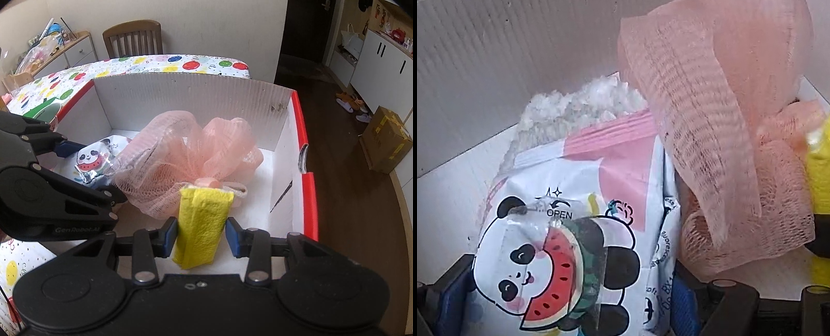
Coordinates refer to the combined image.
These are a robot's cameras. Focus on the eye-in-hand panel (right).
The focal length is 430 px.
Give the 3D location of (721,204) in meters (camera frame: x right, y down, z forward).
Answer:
(0.030, 0.011, 0.130)

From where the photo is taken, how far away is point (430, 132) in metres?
0.21

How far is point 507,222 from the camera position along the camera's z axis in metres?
0.13

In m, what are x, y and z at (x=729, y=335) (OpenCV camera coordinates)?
(0.021, 0.031, 0.077)

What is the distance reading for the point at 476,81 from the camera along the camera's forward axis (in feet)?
0.67

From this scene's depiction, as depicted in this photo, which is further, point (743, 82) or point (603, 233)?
point (743, 82)

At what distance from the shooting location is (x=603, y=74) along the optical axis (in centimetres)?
25.4

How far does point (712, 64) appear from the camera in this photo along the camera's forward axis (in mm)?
133

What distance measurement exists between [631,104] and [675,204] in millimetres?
39

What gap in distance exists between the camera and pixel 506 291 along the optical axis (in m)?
0.12

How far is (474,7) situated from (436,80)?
4.1 centimetres

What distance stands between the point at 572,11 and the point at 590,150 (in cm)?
10.1

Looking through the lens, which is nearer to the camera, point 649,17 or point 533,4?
point 649,17

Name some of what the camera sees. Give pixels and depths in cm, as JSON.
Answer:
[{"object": "panda wipes pack", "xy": [564, 237], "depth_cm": 12.3}, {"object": "white box", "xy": [512, 29], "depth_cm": 19.3}]

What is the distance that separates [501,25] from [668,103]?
0.10m

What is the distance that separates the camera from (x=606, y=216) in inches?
4.89

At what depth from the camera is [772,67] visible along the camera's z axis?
15.2 cm

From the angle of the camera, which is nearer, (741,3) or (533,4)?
(741,3)
